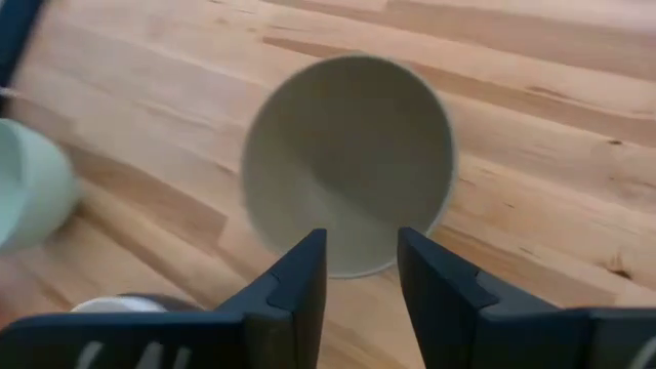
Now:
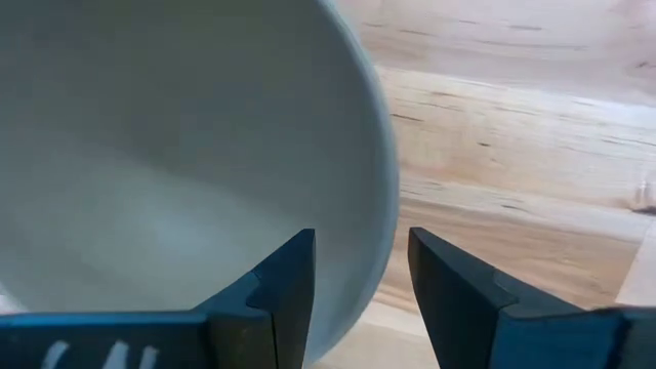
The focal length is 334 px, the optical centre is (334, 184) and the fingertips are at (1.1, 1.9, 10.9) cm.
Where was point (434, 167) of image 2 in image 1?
[478, 214]
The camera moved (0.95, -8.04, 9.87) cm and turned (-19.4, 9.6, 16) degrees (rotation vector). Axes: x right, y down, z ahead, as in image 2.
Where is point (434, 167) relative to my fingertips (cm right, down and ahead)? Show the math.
In image 1: (478, 214)
Lens distortion: small
With the camera's turn undone = (478, 214) rotated by (19.4, -9.6, -16) degrees = (408, 68)
Shift in y = 68 - 167 = -99 px
Pixels from centre = 68 - 184 = -116 px
Depth = (focal length * move down - pixels from centre * move ahead) / shift = (334 * (-8.04) - (-116) * 9.87) / (-99) = (-2685.36 - (-1144.92)) / (-99) = -1540.44 / (-99) = 15.6 cm
Right of the camera = (x - centre x) * depth / focal length = (434 - 334) * 15.6 / 334 = 4.7 cm
Down from the camera = (y - centre y) * depth / focal length = (167 - 184) * 15.6 / 334 = -0.8 cm
From the fingertips = (right, down, depth) - fingertips = (4.7, -0.8, 15.6) - (1.1, 1.9, 10.9) = (3.6, -2.7, 4.7) cm
Between the fingers? no
